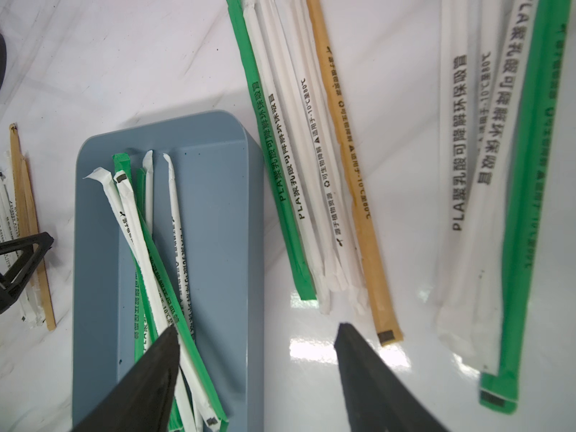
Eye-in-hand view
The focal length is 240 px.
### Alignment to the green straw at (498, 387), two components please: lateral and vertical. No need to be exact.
Right 124 millimetres, down 45 millimetres

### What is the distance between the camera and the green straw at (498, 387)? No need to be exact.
Around 126 millimetres

